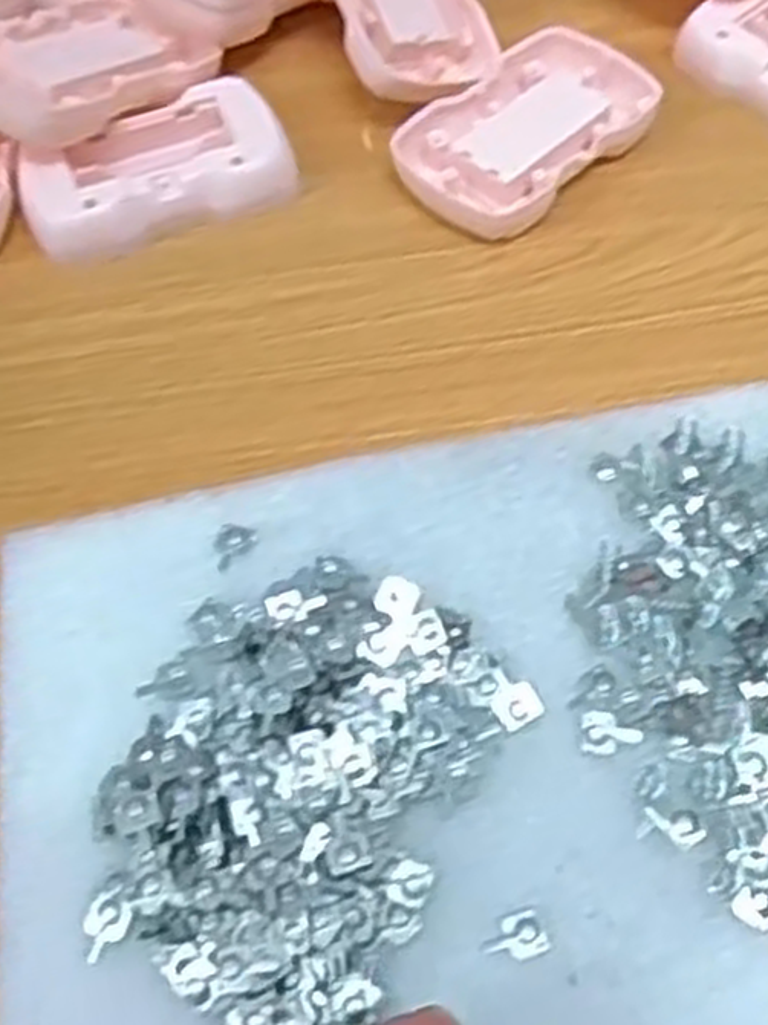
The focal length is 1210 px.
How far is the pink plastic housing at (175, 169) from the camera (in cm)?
38.9
